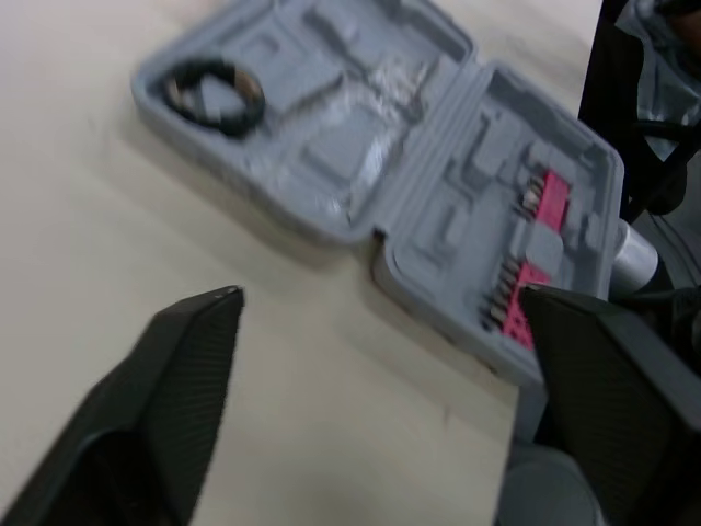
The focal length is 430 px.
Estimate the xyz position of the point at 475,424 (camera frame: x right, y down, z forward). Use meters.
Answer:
(0.054, 0.070, 0.185)

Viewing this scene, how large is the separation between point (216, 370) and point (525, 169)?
9.12 inches

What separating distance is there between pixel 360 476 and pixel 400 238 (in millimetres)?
97

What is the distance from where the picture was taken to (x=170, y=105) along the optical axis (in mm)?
182

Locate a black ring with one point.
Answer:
(208, 93)

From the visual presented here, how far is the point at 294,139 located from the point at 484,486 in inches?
6.81

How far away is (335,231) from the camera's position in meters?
0.180

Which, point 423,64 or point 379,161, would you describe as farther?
point 423,64

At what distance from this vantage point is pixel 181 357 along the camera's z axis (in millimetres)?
68

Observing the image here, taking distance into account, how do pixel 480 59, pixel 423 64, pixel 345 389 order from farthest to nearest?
pixel 480 59 > pixel 423 64 > pixel 345 389

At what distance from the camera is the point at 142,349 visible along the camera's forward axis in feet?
0.222

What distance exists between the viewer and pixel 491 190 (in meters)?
0.239

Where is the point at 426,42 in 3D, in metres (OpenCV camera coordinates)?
(0.051, -0.145, 0.284)

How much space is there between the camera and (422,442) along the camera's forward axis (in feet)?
0.568

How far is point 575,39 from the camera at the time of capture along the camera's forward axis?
15.48 inches

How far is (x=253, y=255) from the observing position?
0.181 metres

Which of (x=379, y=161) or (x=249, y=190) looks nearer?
(x=249, y=190)

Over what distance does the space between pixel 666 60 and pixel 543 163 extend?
2.807 ft
